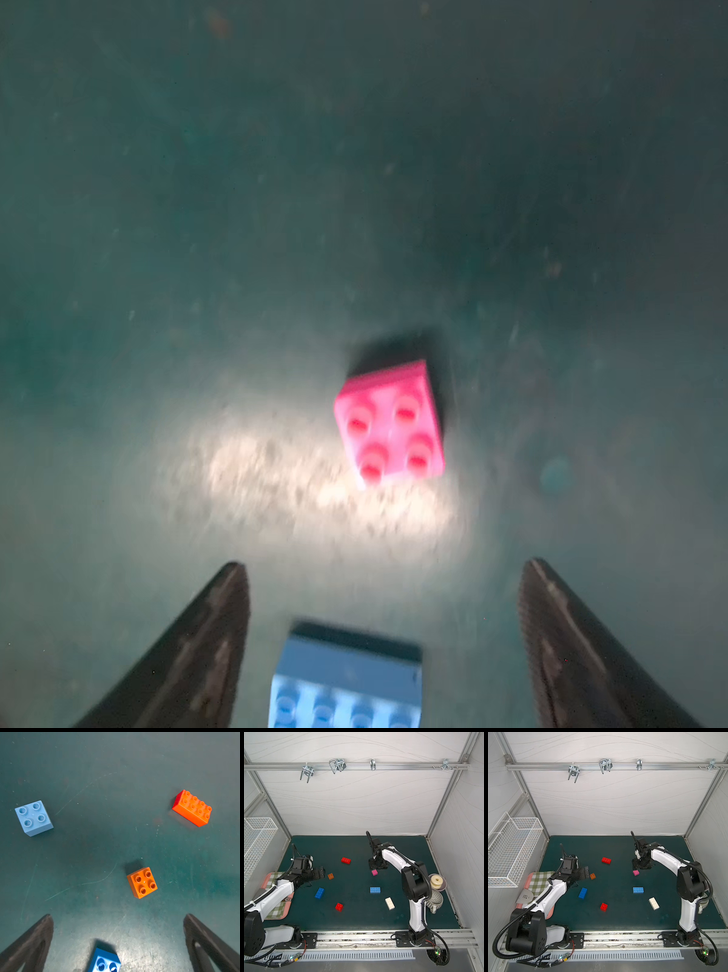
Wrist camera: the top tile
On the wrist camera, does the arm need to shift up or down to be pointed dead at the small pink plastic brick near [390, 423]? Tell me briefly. The gripper should go up.
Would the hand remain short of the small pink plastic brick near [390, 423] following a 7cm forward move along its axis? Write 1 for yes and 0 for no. 0
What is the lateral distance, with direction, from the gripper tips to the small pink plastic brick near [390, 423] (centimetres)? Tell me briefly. 0.6cm to the right, more or less.
